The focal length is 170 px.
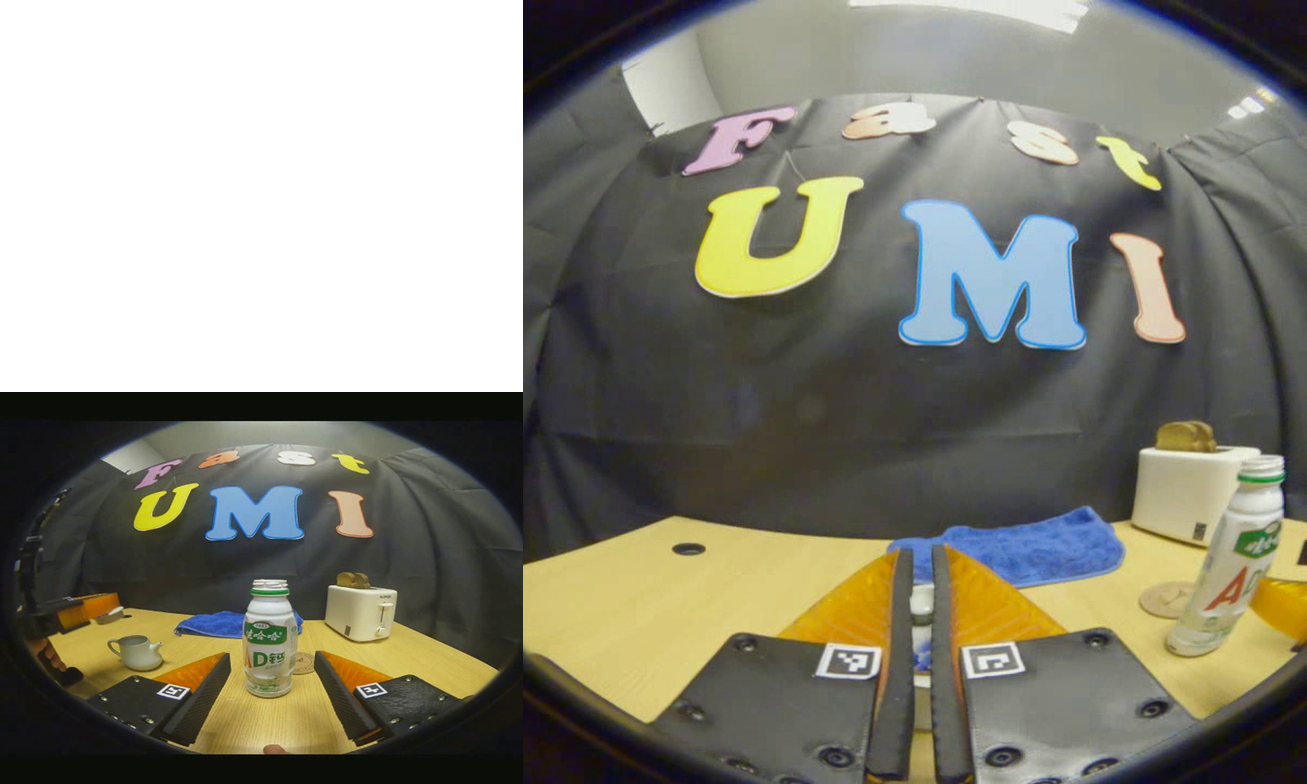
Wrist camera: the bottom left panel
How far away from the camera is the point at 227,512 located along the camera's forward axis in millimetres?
537

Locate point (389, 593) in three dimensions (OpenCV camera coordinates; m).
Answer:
(0.324, 0.005, 0.318)

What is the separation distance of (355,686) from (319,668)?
53mm

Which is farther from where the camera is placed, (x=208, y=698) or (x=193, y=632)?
(x=193, y=632)

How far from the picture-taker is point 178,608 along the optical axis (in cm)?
59.8

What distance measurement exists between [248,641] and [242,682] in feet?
0.345

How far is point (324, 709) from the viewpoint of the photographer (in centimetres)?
13.5

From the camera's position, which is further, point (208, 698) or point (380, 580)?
point (380, 580)

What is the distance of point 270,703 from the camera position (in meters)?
0.160

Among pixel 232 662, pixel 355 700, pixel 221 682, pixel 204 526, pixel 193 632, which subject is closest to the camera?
pixel 355 700

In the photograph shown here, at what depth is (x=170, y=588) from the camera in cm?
58.2

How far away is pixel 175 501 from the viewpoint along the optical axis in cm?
51.3

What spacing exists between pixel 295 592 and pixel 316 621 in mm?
145

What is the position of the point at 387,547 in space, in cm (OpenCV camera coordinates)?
(55.2, -22.0, 52.8)

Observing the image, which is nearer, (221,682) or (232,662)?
(221,682)

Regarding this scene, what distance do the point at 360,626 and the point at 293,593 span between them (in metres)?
0.285

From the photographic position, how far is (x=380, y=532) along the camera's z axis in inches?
20.54

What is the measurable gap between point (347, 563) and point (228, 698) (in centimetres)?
60.0

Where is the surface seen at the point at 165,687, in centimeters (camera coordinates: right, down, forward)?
(-5.5, 6.2, 6.2)

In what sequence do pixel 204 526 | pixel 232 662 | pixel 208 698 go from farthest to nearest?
pixel 204 526
pixel 232 662
pixel 208 698

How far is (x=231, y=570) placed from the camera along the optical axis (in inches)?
22.59

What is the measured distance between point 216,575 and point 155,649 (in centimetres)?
39.6

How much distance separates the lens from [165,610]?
1.964 feet
